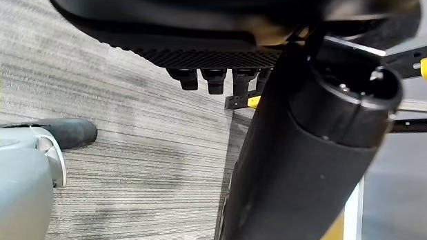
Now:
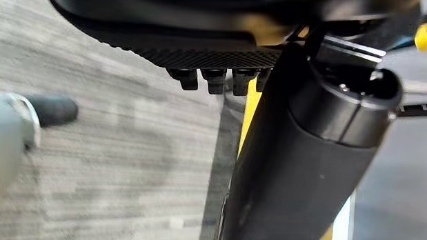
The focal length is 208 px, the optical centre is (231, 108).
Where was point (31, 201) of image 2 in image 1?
[54, 224]
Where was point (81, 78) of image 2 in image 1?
[99, 102]
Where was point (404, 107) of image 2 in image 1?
[409, 121]
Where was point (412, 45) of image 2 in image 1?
[419, 75]
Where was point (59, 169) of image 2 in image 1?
[80, 191]
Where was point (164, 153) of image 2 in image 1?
[177, 170]
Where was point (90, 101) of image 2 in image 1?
[108, 124]
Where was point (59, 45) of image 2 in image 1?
[79, 72]
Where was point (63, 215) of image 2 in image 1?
[83, 236]
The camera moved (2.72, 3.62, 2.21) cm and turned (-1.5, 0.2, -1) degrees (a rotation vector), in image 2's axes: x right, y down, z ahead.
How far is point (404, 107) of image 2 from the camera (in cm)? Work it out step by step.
Match in image 1: (409, 121)
Lens distortion: small
Corrected for the turn = (409, 121) rotated by (1.5, -0.2, 1) degrees = (407, 119)
Shift in y = 119 − 107 = 12 px
Pixels from centre = 119 − 108 = 11 px
Depth = (focal length × move down − pixels from centre × move ahead) / shift = (208 × 3.62 − 11 × 2.21) / 12 = (752.96 − 24.31) / 12 = 728.65 / 12 = 60.7 cm
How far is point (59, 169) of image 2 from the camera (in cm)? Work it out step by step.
Match in image 1: (80, 191)
Lens distortion: small
Corrected for the turn = (80, 191) rotated by (1.5, -0.2, 1) degrees = (79, 182)
Shift in x = 79 − 59 = 20 px
Pixels from centre = 79 − 231 = -152 px
Depth = (focal length × move right − pixels from centre × move ahead) / shift = (208 × 2.72 − (-152) × 2.21) / 20 = (565.76 − (-335.92)) / 20 = 901.68 / 20 = 45.1 cm
